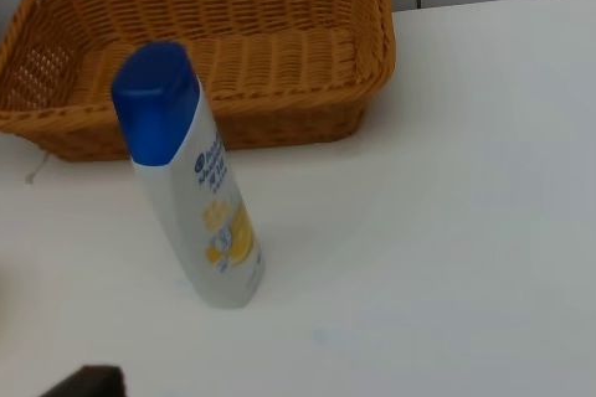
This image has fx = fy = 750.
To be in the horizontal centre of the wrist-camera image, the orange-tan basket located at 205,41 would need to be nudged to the right.
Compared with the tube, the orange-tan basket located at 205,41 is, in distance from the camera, farther.
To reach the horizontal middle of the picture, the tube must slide right.
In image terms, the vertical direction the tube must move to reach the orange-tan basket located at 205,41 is up.
